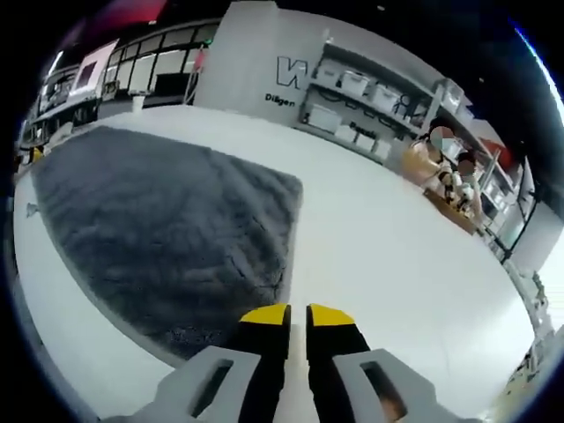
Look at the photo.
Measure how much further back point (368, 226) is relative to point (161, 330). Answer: About 20.4 centimeters
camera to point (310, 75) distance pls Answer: About 204.7 centimeters
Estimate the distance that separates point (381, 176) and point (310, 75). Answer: About 229.2 centimeters
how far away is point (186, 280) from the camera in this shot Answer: About 11.6 centimeters
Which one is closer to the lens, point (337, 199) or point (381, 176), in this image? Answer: Point (337, 199)
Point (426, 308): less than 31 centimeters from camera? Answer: Yes
